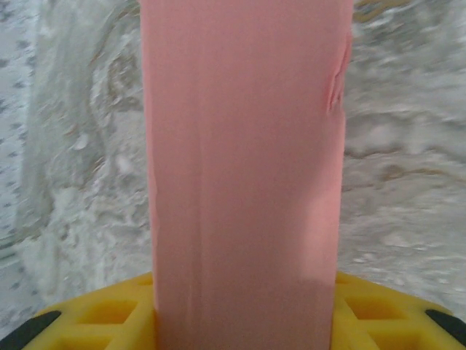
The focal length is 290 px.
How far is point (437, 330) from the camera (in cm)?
5.5
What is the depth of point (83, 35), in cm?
24.4
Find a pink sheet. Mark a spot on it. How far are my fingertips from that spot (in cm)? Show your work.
Where the fingertips would meet: at (240, 283), depth ≈ 9.3 cm
Pink sheet: at (243, 74), depth ≈ 5.5 cm
Ahead = object depth - fingertip depth = 5.5 - 9.3 = -3.8 cm
Right of the fingertips ≈ 0.0 cm
Down from the fingertips ≈ -5.4 cm
Total distance = √(ahead² + right² + down²) = √((-3.8)² + 0.0² + (-5.4)²) = 6.6 cm
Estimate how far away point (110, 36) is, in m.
0.225
